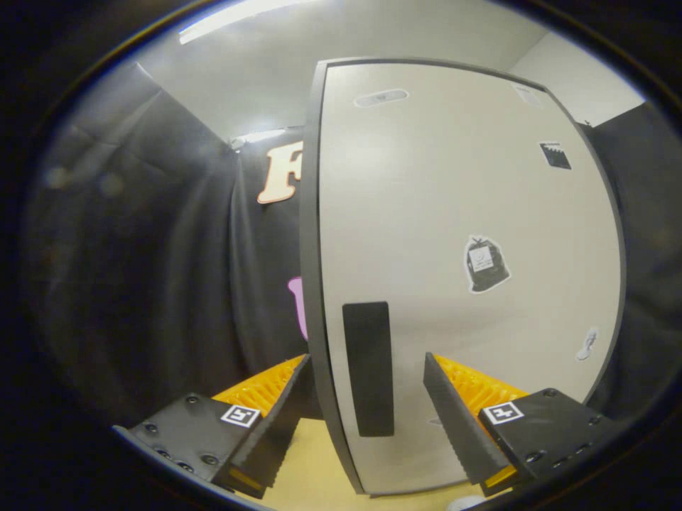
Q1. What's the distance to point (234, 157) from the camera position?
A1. 35.6 in.

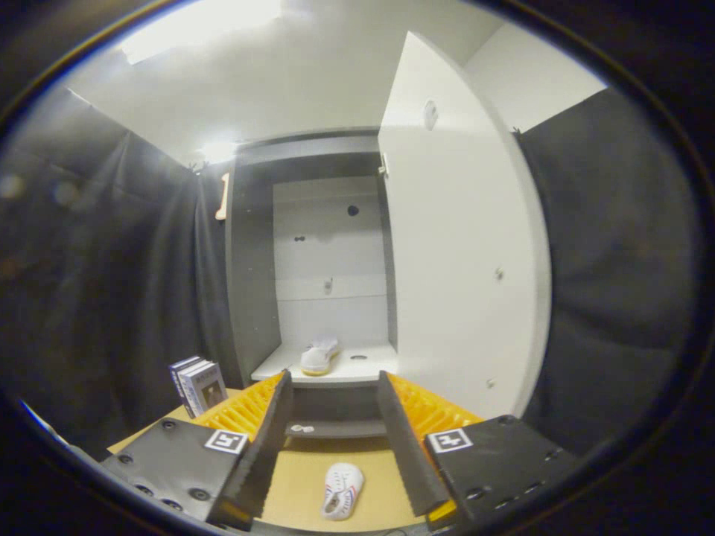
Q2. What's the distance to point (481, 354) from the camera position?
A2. 6.6 in.

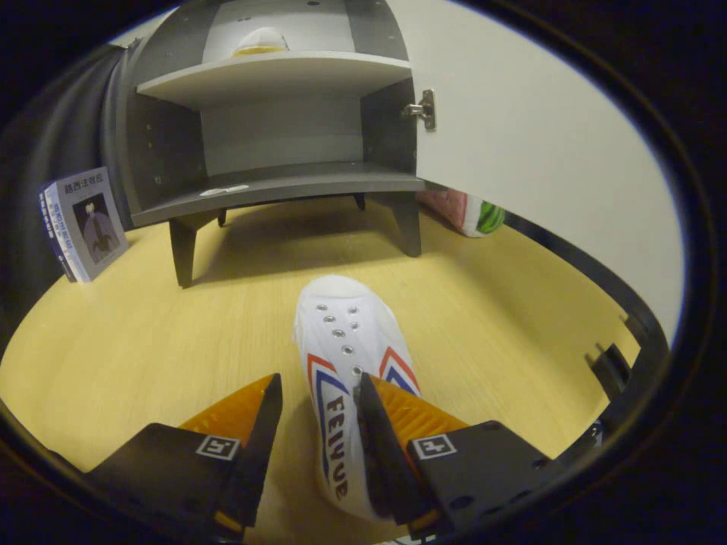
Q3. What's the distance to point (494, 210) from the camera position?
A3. 15.6 in.

